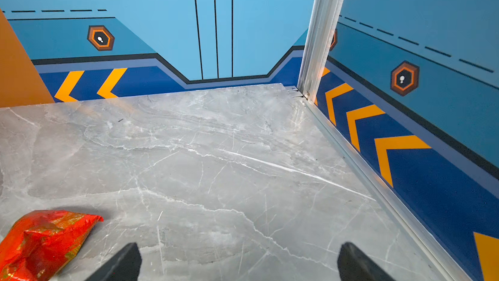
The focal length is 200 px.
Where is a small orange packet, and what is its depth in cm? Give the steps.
Location: (44, 239)
Edges: (9, 230), (53, 275)
Size in the image = sqrt((53 - 9)**2 + (275 - 230)**2) = 63 px
Physical size ~ 5.5 cm
Depth = focal length * physical size / size in the image = 200 * 5.5 / 63 = 17.5 cm
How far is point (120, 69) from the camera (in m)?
0.434
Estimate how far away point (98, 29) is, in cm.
38.4
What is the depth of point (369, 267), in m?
0.074
